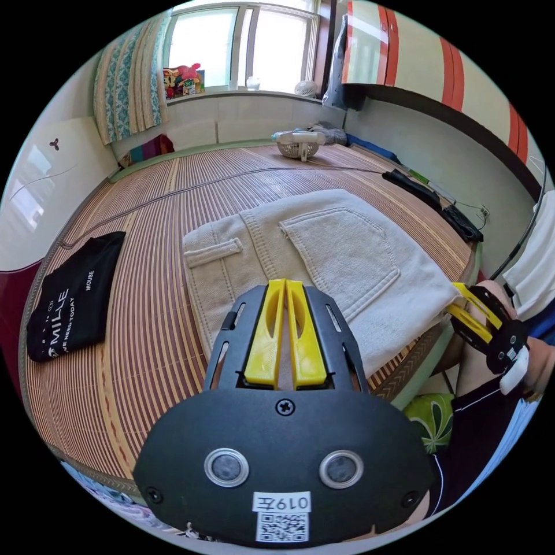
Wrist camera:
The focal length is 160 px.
(1) Which has the larger depth value, the spot at pixel [200, 153] or the spot at pixel [403, 399]?
Solution: In this photo, of the spot at pixel [200, 153] and the spot at pixel [403, 399], the more distant one is the spot at pixel [200, 153].
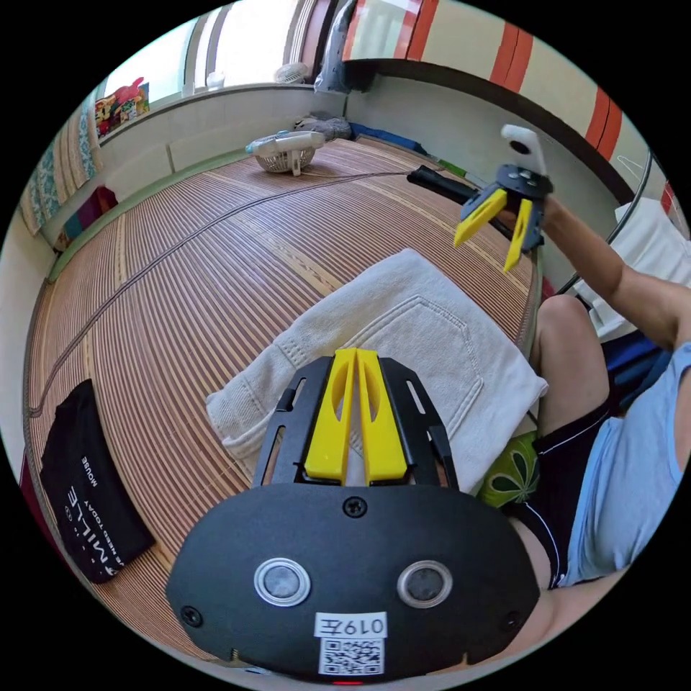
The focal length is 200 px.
(2) Which has the larger depth value, the spot at pixel [217, 227] or the spot at pixel [238, 327]?
Solution: In this photo, of the spot at pixel [217, 227] and the spot at pixel [238, 327], the more distant one is the spot at pixel [217, 227].
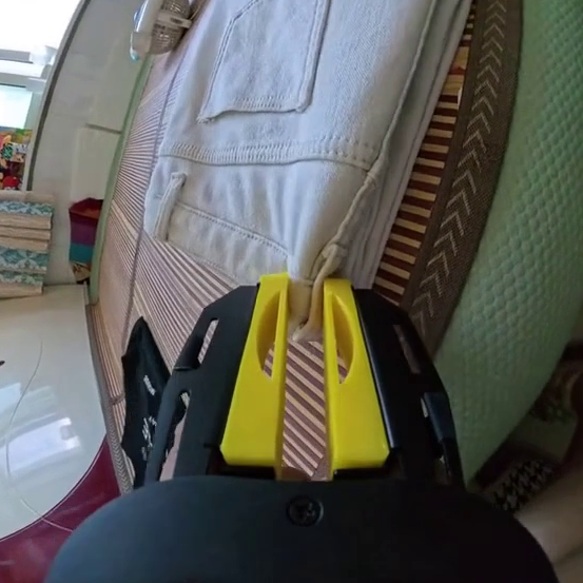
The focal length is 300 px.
(3) Which has the larger depth value, the spot at pixel [516, 107] or the spot at pixel [41, 255]?
Solution: In this photo, of the spot at pixel [516, 107] and the spot at pixel [41, 255], the more distant one is the spot at pixel [41, 255].
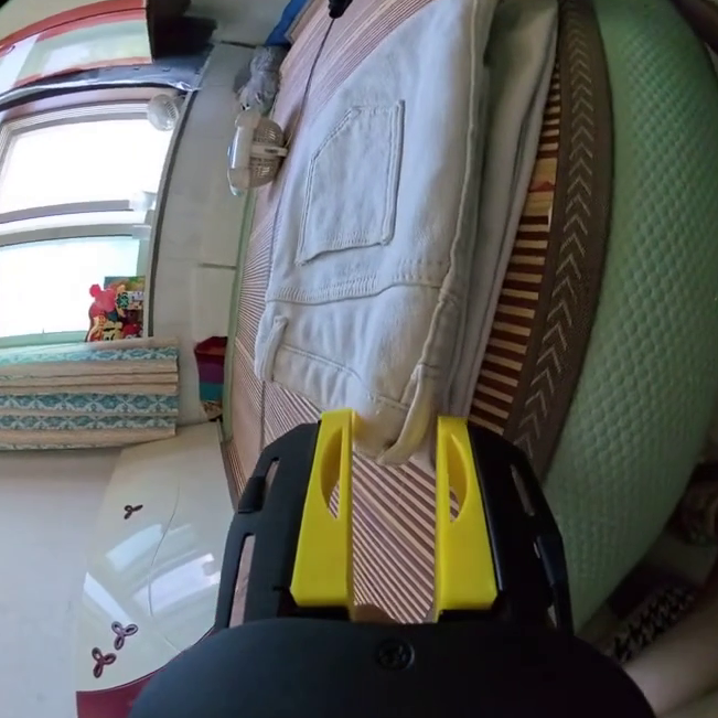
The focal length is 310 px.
(4) Which has the larger depth value, the spot at pixel [203, 409] or the spot at pixel [596, 471]?
Solution: In this photo, of the spot at pixel [203, 409] and the spot at pixel [596, 471], the more distant one is the spot at pixel [203, 409].
